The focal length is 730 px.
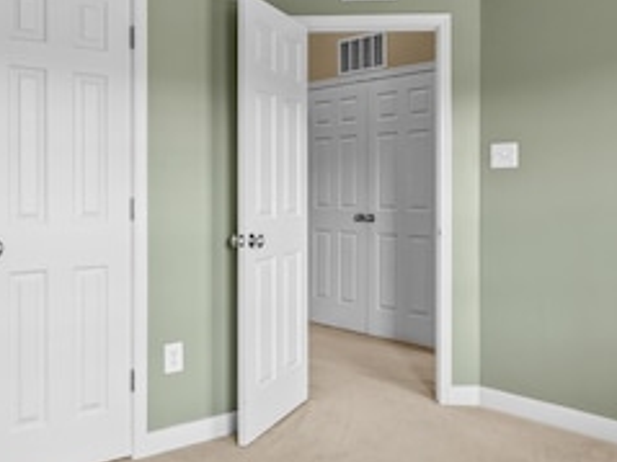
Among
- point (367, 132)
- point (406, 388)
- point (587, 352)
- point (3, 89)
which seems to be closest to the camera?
point (3, 89)

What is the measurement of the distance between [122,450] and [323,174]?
353 cm

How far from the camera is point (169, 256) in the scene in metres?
3.17

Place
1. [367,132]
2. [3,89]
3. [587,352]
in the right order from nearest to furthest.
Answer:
[3,89], [587,352], [367,132]

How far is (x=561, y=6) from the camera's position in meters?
3.41

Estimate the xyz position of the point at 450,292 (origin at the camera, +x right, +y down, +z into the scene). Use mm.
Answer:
(748, 321, 3805)

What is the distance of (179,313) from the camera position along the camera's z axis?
3.22 meters

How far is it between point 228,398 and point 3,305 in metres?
1.12

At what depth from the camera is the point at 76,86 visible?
2857 mm

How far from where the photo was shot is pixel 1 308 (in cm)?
271

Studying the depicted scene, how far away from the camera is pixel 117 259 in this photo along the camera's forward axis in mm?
3010

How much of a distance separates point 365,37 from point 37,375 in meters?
4.04

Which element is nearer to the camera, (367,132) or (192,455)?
(192,455)

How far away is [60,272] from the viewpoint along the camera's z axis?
286 centimetres

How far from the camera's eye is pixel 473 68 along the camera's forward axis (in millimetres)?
3721

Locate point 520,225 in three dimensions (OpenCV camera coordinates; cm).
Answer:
(107, -3, 362)

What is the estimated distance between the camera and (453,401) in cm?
382

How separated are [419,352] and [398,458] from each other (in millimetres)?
2086

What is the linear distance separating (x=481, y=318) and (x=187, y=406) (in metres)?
1.57

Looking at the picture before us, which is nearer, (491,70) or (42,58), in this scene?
(42,58)

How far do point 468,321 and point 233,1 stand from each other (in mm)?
1994

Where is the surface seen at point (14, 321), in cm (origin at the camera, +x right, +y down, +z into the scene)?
(-109, 33, 275)

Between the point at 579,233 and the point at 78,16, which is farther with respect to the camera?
the point at 579,233
